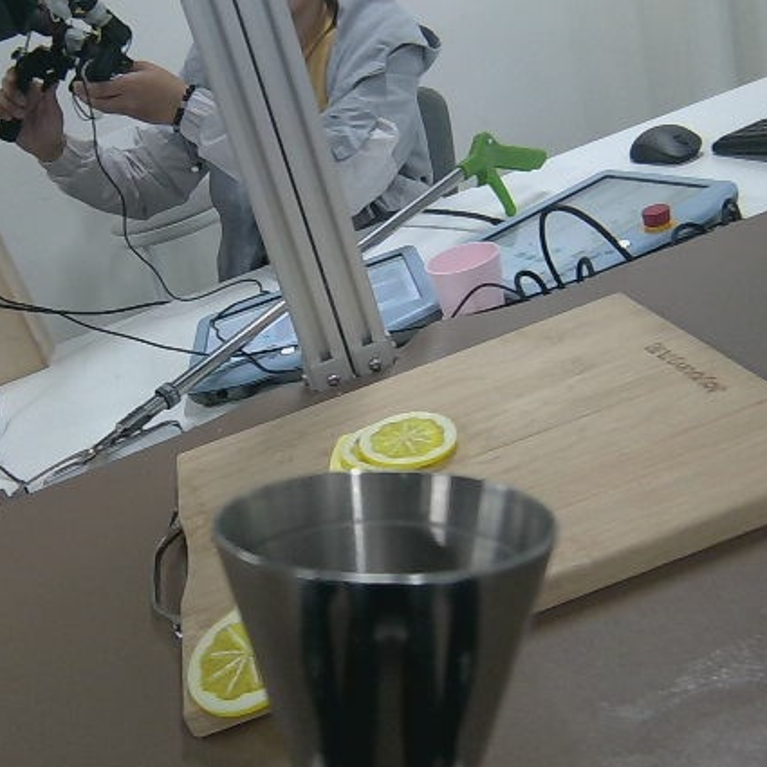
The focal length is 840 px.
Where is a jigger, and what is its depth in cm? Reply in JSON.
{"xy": [387, 587], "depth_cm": 10.1}
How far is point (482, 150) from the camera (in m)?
1.116
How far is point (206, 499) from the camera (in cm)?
51.5
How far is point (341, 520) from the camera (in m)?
0.134
